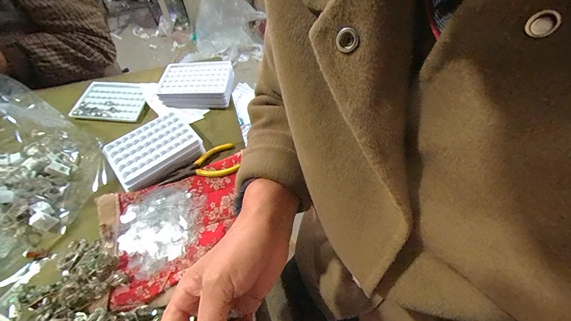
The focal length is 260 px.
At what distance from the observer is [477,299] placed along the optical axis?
18.4 cm

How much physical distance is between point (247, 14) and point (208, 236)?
66.26 inches

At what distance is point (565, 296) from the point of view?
0.12 meters

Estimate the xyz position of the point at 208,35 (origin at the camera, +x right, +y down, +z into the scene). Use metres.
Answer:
(-0.474, -0.768, 1.577)

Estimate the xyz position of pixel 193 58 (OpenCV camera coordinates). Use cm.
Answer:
(-60.5, -67.2, 168.5)

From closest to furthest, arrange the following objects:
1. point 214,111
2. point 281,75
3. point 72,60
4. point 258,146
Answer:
point 281,75, point 258,146, point 214,111, point 72,60

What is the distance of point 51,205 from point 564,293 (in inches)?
20.85

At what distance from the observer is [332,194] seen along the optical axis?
206 mm

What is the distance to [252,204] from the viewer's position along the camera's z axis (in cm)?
23.6

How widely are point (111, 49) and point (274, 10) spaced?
2.226 feet

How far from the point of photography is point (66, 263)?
32.3 cm

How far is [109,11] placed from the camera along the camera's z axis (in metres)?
1.73

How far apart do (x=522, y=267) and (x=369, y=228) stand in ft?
0.30

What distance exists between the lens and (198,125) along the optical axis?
45.7 cm

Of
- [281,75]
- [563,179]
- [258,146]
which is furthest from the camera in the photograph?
[258,146]

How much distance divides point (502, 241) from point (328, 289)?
278mm

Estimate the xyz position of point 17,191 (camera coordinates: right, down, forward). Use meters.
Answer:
(-0.377, 0.044, 0.360)

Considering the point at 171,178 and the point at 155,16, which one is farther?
the point at 155,16

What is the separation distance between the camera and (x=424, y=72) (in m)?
0.14

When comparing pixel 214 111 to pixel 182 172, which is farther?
pixel 214 111

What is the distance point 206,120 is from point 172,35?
5.417 feet

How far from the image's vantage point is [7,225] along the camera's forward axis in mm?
346

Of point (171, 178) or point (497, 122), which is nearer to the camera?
point (497, 122)
